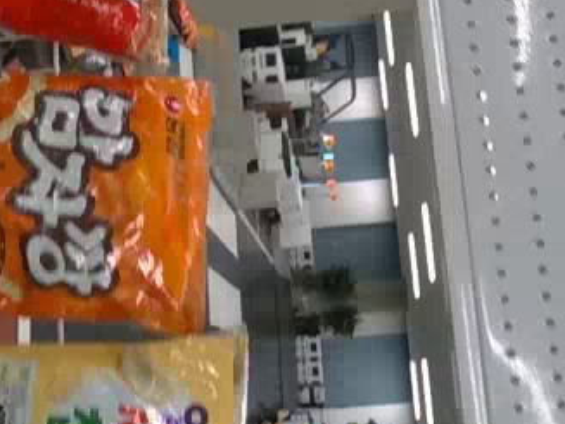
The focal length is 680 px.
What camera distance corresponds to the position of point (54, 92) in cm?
39.2

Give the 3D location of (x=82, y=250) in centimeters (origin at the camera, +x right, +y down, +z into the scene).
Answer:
(-11.2, 2.1, 37.9)

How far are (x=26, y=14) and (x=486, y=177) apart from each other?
0.960 feet

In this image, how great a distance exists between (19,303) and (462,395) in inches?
10.21

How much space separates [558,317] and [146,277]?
0.802 feet

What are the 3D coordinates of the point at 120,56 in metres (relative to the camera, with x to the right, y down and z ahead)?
(-0.104, -0.100, 0.438)

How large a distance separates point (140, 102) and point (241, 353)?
16.3cm

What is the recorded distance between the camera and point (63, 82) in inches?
15.74

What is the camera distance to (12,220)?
36.7 cm

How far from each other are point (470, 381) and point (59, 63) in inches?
12.65

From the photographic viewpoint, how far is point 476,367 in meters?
0.402

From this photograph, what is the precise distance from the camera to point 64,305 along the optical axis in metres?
0.380

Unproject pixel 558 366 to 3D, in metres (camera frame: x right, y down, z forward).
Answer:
(0.162, 0.091, 0.399)

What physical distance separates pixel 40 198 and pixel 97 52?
0.113 m

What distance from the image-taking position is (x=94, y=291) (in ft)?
1.256

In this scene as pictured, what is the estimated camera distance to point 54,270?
37.4 cm

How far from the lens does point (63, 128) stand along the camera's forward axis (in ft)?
1.269

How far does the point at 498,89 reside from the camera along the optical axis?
431mm
